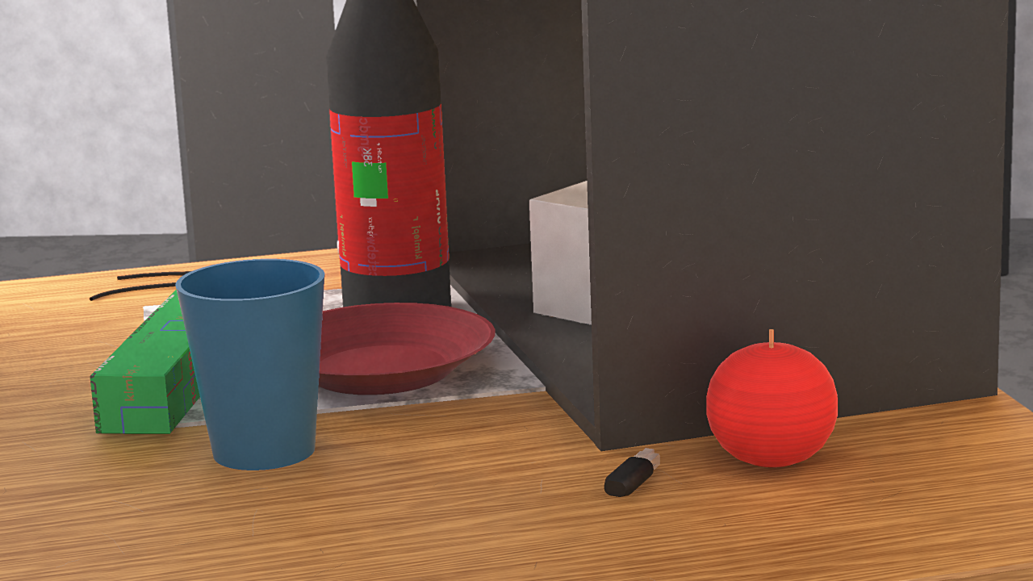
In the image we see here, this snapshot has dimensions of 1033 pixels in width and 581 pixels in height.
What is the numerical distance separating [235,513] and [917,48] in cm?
46.4

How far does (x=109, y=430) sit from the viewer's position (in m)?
1.236

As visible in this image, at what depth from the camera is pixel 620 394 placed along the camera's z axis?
46.39 inches

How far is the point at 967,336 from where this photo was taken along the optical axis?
123.1 centimetres

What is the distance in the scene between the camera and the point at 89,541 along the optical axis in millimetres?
1088

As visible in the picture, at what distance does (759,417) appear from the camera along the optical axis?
111.6cm

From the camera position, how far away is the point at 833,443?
118.2 centimetres

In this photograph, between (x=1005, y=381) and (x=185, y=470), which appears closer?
(x=185, y=470)

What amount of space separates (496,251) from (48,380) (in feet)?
1.232

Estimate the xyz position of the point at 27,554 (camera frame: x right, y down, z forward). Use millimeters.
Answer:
(-256, 138, 1075)

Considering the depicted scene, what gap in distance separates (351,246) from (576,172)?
0.246 meters

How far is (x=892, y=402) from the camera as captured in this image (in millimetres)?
1229

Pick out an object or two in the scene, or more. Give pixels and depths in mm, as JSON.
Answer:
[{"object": "box", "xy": [147, 378], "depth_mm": 1223}, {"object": "cup", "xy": [256, 357], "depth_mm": 1150}]

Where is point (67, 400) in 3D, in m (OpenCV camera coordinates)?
(-0.285, 0.070, 1.308)

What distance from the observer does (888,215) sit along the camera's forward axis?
1.195m

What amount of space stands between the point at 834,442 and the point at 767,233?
0.126 m

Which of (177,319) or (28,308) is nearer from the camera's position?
(177,319)

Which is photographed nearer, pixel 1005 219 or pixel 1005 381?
pixel 1005 381
